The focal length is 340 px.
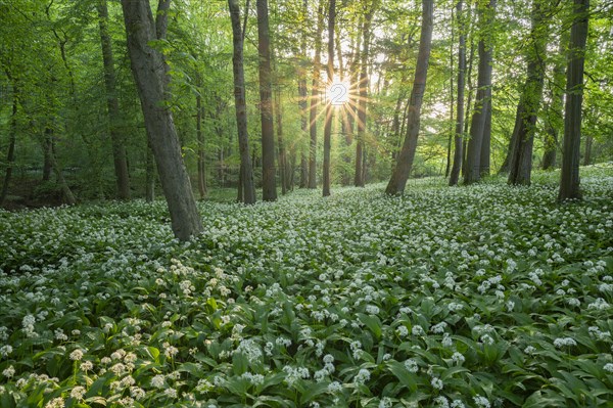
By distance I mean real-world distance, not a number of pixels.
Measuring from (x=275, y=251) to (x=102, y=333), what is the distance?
3.82 m

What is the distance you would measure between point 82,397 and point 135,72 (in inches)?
234

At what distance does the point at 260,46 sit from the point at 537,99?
11242mm

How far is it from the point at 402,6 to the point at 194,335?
24.9 m

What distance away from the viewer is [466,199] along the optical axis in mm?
11531

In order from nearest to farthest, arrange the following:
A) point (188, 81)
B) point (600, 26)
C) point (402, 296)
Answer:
point (402, 296)
point (188, 81)
point (600, 26)

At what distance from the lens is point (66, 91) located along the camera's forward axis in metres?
18.3

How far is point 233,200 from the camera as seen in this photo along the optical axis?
19.9 meters

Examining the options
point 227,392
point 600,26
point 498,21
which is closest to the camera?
point 227,392

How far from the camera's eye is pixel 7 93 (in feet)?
51.4

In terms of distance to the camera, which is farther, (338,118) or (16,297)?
(338,118)

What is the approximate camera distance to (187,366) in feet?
11.3

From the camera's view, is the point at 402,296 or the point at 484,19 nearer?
the point at 402,296

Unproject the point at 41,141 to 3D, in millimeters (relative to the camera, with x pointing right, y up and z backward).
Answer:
(-13486, 3170, -17500)

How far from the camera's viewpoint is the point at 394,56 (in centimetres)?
1683

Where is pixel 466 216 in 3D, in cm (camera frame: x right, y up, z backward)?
(425, -33, -914)

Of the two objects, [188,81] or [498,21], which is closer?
[188,81]

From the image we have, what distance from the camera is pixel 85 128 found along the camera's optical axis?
15.9 m

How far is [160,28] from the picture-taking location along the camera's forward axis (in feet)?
40.3

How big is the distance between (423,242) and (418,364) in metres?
4.26

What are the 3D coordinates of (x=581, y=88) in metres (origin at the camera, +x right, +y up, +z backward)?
(6.39, 2.68, -7.98)

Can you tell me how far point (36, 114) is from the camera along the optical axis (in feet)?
51.1

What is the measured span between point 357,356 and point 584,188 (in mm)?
11578
